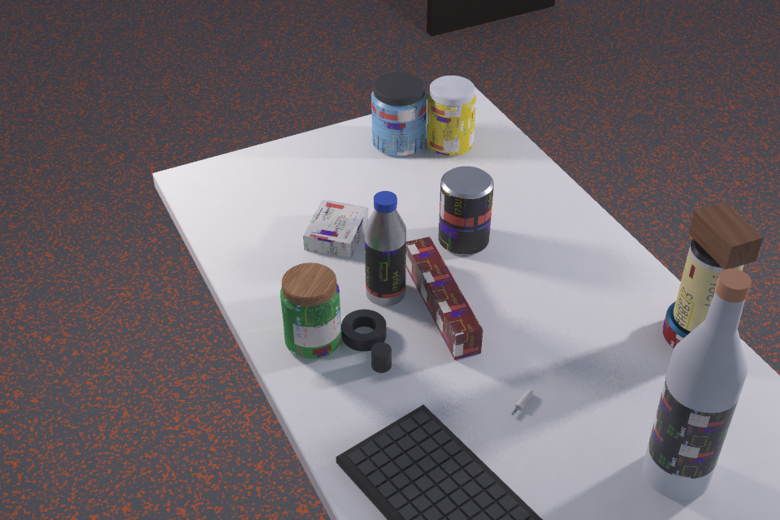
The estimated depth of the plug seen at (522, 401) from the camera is 1.2m.
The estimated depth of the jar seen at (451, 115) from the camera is 1.6m.
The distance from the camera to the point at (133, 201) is 2.6m.
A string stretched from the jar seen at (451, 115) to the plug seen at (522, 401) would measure 0.5m.
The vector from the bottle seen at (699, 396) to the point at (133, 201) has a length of 1.9m.
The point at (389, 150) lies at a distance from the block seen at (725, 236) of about 0.6m.
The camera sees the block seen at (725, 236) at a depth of 1.2m.
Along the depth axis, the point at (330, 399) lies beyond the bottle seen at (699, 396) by 0.2m.
